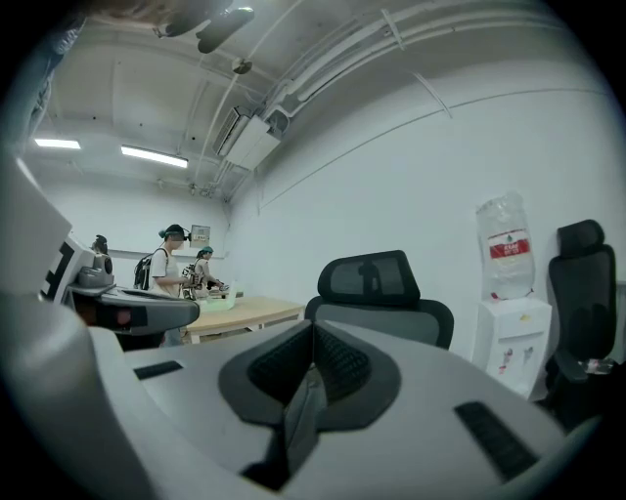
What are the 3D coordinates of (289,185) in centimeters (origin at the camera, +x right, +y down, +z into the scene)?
(-29.7, -77.8, 171.1)

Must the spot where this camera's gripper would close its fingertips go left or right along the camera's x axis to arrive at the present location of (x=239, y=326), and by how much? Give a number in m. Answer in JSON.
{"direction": "left", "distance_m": 0.493}

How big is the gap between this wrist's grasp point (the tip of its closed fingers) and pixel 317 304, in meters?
0.513

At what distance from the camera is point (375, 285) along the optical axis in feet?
1.451

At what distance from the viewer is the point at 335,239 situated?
46.99 inches

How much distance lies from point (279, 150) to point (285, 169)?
1.691 feet

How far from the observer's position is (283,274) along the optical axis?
162.5 cm

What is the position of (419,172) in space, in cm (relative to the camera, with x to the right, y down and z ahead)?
(67.7, -49.0, 76.9)

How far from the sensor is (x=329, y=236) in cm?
123.5

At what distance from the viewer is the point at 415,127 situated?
0.758 meters

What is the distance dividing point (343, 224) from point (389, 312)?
840mm

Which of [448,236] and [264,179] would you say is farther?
[264,179]

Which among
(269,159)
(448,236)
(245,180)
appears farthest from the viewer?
(245,180)

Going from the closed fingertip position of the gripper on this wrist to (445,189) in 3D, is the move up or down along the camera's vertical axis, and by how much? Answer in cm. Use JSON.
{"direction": "up", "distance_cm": 39.7}

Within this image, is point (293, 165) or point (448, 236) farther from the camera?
point (293, 165)

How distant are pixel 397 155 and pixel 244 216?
2600mm

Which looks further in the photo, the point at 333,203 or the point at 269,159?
the point at 269,159

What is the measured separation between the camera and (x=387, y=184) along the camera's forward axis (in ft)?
3.003

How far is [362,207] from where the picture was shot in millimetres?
1045

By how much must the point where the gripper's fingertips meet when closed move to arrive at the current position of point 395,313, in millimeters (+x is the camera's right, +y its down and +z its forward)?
(252, 142, 281)

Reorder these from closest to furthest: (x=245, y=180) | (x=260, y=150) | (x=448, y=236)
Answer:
(x=448, y=236) → (x=260, y=150) → (x=245, y=180)

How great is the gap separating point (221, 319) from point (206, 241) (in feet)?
9.365

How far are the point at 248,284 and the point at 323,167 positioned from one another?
1.983m

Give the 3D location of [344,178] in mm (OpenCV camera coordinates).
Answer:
(265, -597, 1168)

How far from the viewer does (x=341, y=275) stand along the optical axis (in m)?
0.527

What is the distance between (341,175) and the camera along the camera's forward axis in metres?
1.191

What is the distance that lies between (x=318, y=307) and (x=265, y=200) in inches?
76.30
